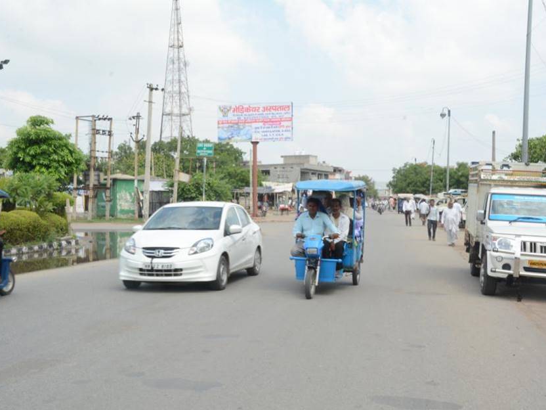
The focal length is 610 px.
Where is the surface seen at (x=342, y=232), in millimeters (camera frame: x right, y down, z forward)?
(1333, 520, 11589)

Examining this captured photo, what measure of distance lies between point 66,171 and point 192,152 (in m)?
40.2

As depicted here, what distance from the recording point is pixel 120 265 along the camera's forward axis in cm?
1092

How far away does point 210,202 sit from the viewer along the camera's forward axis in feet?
41.9

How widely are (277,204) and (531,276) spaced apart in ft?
213

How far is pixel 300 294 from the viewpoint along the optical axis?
11.0 meters

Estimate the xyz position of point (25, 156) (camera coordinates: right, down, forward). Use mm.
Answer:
(-13514, -2638, 33086)

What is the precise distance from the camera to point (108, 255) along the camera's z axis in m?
18.9

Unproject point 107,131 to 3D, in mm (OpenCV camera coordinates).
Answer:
(-11943, -5294, 43817)

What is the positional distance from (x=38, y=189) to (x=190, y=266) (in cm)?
1281

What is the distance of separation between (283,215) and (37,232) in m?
37.7

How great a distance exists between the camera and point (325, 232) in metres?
11.2

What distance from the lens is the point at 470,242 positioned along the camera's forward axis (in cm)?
1554

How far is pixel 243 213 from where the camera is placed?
44.5 ft

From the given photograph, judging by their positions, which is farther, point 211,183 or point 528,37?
point 211,183

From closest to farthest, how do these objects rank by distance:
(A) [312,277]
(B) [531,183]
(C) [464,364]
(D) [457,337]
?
(C) [464,364] → (D) [457,337] → (A) [312,277] → (B) [531,183]

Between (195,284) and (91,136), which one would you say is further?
(91,136)

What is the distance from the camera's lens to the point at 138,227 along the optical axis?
38.9 feet

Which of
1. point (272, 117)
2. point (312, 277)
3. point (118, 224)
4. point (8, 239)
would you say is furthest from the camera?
point (272, 117)

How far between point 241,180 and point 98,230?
144 ft

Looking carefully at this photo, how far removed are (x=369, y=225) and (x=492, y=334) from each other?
107ft

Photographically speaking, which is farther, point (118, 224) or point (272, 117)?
point (272, 117)

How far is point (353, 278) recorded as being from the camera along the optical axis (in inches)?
485
